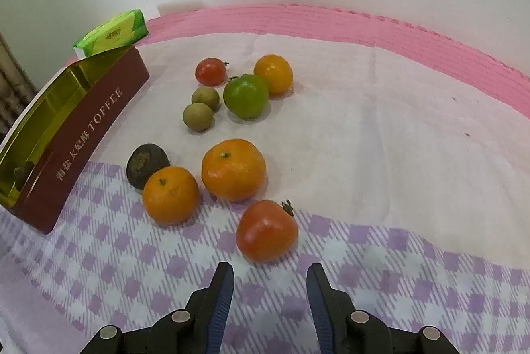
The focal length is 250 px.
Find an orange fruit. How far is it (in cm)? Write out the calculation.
Pixel: (232, 169)
Edges: (201, 170), (265, 170)
Apparent span = 265 − 201 = 64 px
Actual span ≈ 3.9 cm
Distance from the camera = focal length × actual span ÷ apparent span = 250 × 3.9 ÷ 64 = 15.2 cm
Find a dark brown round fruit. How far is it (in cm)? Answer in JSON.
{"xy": [147, 158], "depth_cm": 16.4}
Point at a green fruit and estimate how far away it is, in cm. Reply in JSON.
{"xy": [197, 115], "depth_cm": 18.4}
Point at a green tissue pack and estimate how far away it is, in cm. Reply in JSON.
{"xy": [125, 27], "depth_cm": 31.0}
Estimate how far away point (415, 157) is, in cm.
16.8
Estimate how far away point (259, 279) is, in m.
0.14
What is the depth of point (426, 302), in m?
0.12
